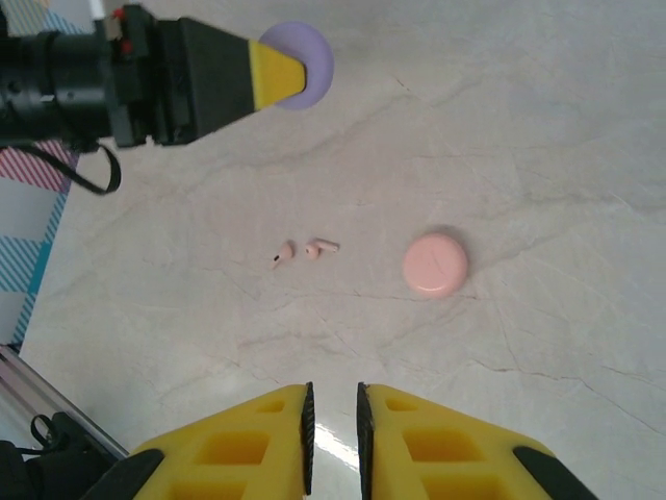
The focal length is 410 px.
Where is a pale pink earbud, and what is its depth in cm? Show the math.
Location: (313, 249)
Edge pixels: (306, 252), (333, 242)
Size in the image = sqrt((333 - 306)^2 + (252 - 242)^2) = 29 px
True size: about 2.6 cm
Distance from the camera = focal length * true size / size in the image = 410 * 2.6 / 29 = 36.8 cm
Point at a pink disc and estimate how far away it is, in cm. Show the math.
Location: (435, 259)
Edge pixels: (434, 233), (434, 297)
Size in the image = 297 - 233 = 64 px
True size: about 4.8 cm
Distance from the camera = focal length * true size / size in the image = 410 * 4.8 / 64 = 30.8 cm
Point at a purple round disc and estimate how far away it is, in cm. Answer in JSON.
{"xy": [295, 39], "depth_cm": 23.7}
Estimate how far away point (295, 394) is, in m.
0.082
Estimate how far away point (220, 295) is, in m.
0.434
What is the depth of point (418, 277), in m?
0.309
